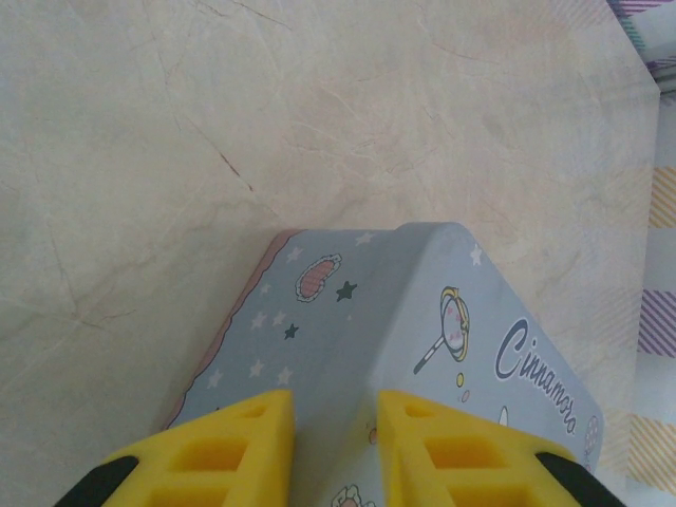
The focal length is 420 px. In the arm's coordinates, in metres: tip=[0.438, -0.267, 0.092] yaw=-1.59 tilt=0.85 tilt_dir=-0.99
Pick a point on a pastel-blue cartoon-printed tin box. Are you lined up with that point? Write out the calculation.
Pastel-blue cartoon-printed tin box: pixel (343, 316)
Spot straight below the gripper: (335, 411)
Offset right in the picture ≈ 0.014 m
Offset up in the picture ≈ 0.019 m
Picture right, in the arm's axes = (cos(yaw), sin(yaw)) = (cos(-1.59), sin(-1.59)) = (-0.019, -1.000)
Picture up, in the arm's axes = (-sin(yaw), cos(yaw)) = (1.000, -0.019)
Move = offset right × picture right + offset up × picture up = 0.014 × (-0.019, -1.000) + 0.019 × (1.000, -0.019) = (0.019, -0.014) m
Target = tip + move = (0.438, -0.267) + (0.019, -0.014) = (0.457, -0.281) m
Length of the move = √(0.019² + (-0.014)²) = 0.024 m
Lined up (within 0.02 m)? 0.024 ≥ 0.02, so no
